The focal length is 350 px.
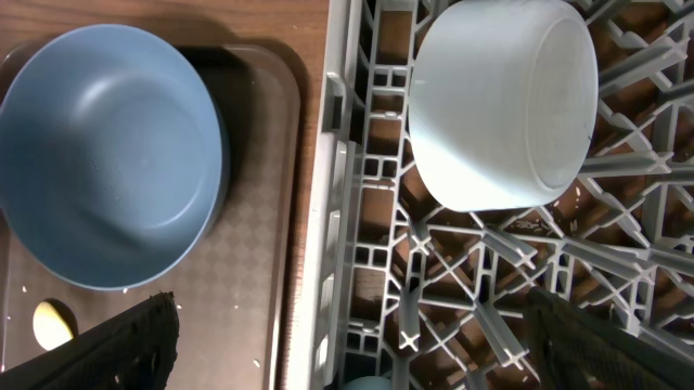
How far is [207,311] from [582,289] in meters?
0.294

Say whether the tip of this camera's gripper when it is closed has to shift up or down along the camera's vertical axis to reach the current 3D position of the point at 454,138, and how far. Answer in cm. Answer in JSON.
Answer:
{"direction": "up", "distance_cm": 6.0}

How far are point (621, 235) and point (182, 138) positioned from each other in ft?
1.119

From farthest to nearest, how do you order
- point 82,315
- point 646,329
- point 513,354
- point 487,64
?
point 82,315
point 646,329
point 513,354
point 487,64

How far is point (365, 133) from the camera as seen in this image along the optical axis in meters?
0.268

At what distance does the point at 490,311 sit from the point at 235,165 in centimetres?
22.6

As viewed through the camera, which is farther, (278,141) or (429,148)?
(278,141)

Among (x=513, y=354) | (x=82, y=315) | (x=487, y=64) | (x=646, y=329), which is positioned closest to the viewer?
(x=487, y=64)

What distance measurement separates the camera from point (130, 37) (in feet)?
0.882

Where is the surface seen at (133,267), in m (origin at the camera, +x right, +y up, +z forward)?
(-0.186, -0.065, 0.310)

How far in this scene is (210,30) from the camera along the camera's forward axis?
300 millimetres

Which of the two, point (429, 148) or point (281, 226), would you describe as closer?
point (429, 148)

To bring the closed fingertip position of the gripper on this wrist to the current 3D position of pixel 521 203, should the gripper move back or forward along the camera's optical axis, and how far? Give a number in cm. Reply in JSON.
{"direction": "forward", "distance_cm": 7.8}

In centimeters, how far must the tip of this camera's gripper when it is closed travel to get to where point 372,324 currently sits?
18.7

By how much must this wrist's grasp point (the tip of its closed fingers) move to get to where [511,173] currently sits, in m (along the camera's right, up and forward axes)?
(0.077, 0.044, 0.066)

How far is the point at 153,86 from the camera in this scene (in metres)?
0.301

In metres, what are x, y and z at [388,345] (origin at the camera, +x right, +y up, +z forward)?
(0.034, -0.115, 0.267)

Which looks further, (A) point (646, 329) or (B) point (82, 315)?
(B) point (82, 315)

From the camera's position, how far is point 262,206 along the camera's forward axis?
0.967 feet

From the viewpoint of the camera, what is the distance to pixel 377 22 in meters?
0.264

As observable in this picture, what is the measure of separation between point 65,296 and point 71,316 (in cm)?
2.0

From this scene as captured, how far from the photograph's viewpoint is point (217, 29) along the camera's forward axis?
0.299 meters

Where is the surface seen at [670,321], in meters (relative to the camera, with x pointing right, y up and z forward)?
(0.212, -0.083, 0.227)

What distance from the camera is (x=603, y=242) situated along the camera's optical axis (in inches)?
9.33

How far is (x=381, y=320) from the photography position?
263 millimetres

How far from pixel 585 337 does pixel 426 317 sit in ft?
0.661

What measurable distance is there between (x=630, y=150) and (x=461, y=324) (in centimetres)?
16.0
